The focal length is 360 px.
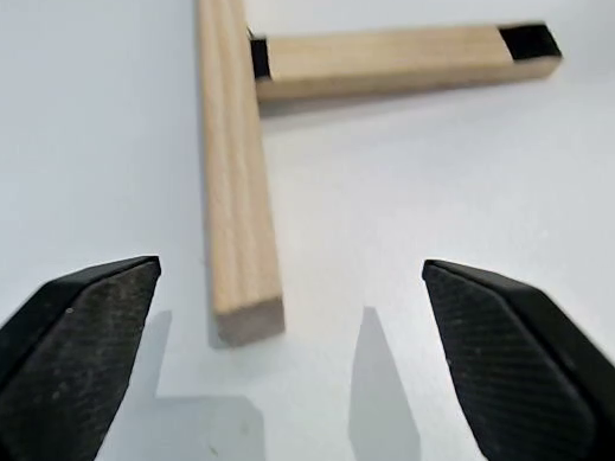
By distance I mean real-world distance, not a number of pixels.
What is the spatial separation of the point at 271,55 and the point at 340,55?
0.096 feet

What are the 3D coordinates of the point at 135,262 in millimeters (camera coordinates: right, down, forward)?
(-43, 8, 87)

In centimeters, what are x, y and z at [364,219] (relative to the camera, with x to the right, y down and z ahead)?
(2.2, -0.4, 14.4)

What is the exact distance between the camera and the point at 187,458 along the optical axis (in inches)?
4.32

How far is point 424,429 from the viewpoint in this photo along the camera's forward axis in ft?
0.366

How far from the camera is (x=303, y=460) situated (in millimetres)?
109

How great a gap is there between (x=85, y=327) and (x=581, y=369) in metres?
0.083

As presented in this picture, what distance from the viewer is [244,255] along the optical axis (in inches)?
4.41

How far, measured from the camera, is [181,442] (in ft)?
0.367

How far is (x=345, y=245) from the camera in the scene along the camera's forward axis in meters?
0.139

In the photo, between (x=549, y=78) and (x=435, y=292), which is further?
(x=549, y=78)

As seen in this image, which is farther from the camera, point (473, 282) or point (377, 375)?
point (377, 375)

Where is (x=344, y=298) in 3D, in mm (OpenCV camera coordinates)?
(13, 25, 131)

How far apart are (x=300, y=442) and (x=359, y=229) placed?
0.079m

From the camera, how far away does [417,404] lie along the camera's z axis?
0.115 meters

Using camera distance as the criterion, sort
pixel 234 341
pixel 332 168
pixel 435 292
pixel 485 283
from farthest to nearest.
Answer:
1. pixel 332 168
2. pixel 234 341
3. pixel 435 292
4. pixel 485 283

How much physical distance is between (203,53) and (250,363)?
123mm

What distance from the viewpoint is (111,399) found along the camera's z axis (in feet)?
0.236

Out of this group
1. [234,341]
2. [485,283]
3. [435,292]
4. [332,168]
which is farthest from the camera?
[332,168]

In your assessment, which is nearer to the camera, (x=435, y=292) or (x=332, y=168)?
(x=435, y=292)

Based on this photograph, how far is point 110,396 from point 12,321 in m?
0.025

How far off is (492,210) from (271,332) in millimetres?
97

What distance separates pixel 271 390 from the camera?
0.118 metres
